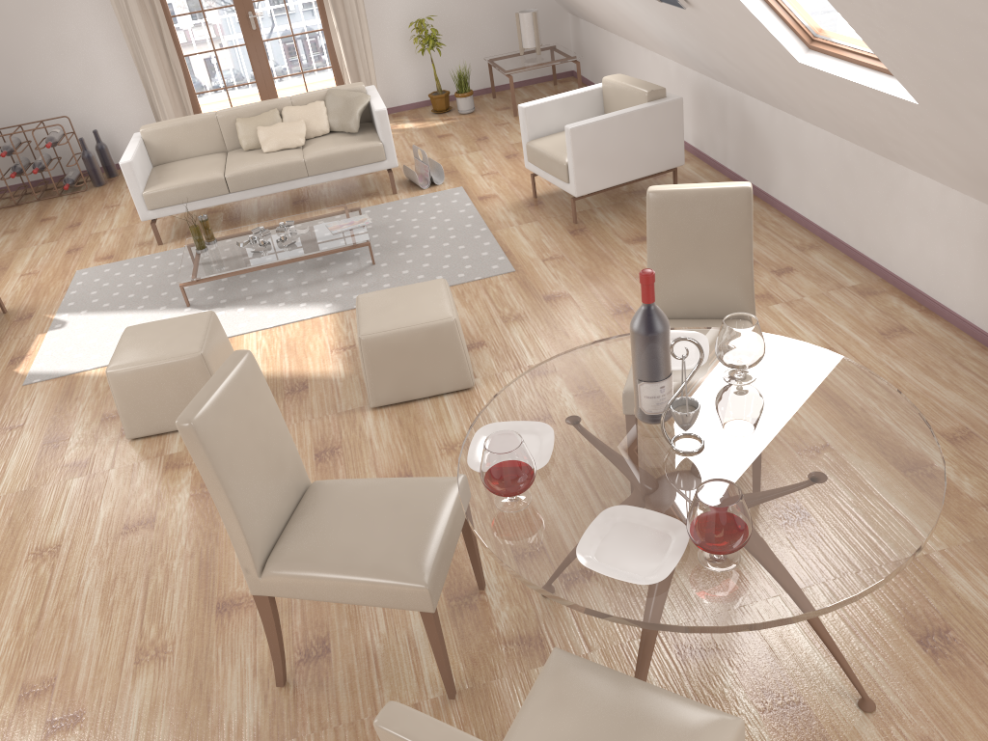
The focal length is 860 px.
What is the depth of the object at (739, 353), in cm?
238.3
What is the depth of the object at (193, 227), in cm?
537.0
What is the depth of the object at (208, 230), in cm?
551.8
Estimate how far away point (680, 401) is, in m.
2.081
